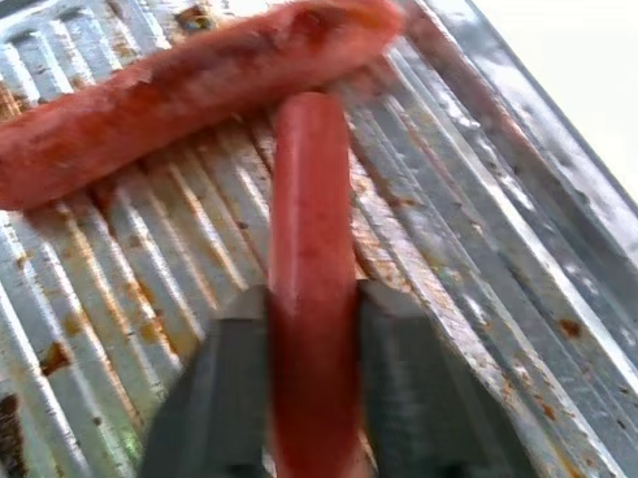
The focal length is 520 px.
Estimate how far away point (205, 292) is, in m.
0.12
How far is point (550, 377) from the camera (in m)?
0.11
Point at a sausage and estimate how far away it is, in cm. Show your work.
Location: (269, 56)
Endpoints: (167, 51), (200, 127)
Size in pixels = sqrt((200 - 167)^2 + (127 - 51)^2) = 83 px
True size: about 1.7 cm
Distance = focal length * true size / size in pixels = 520 * 1.7 / 83 = 10.7 cm
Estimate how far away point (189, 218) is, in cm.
12.2
